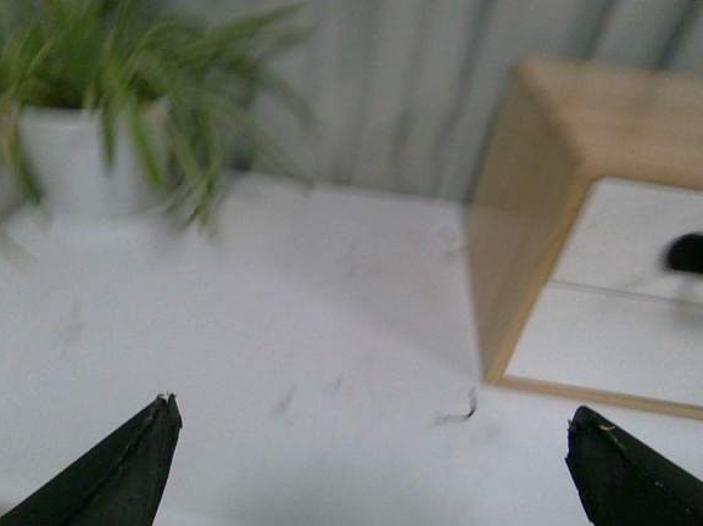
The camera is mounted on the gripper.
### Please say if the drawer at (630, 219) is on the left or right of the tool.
Right.

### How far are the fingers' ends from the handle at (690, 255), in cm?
31.0 cm.

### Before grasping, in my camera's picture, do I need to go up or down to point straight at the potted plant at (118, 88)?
Up.

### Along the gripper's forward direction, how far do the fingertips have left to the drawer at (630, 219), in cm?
20.6 cm.

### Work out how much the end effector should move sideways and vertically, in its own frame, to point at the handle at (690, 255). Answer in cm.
Right 22.6 cm; down 6.0 cm.

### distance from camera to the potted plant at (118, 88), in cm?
44.1 cm.

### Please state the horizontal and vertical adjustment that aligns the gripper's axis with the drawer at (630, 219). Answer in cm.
Right 18.3 cm; down 3.8 cm.

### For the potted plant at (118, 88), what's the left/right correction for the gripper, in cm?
Left 19.5 cm.

